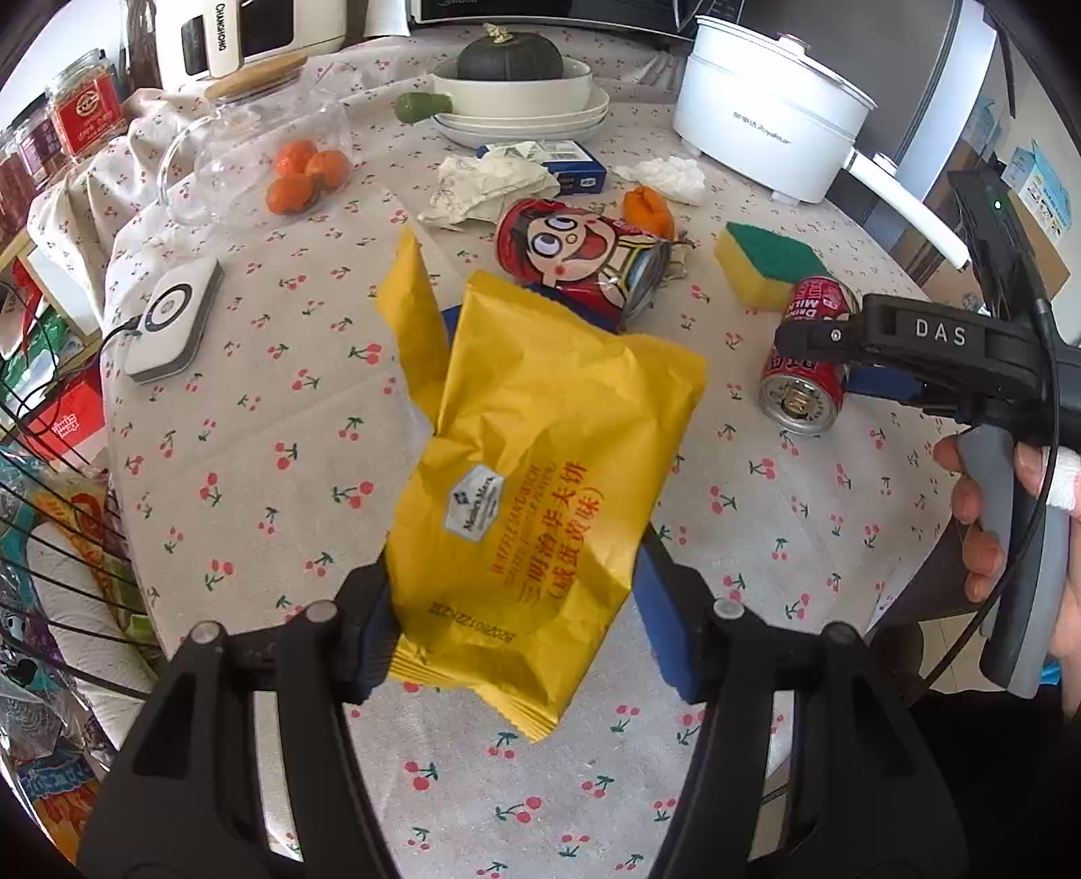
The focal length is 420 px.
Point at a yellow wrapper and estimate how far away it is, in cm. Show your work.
Pixel: (527, 502)
Endpoints: (414, 472), (635, 552)
Span in the image = sqrt((635 - 414)^2 + (552 - 472)^2) = 235 px
Actual span: about 6.0 cm
Distance = focal length * actual span / span in the image = 420 * 6.0 / 235 = 10.7 cm
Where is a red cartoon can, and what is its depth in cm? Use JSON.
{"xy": [594, 264], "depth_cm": 18.4}
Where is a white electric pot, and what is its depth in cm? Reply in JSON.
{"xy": [760, 105], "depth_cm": 27.1}
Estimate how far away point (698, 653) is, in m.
0.065
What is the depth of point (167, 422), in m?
0.171
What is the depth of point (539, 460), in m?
0.102
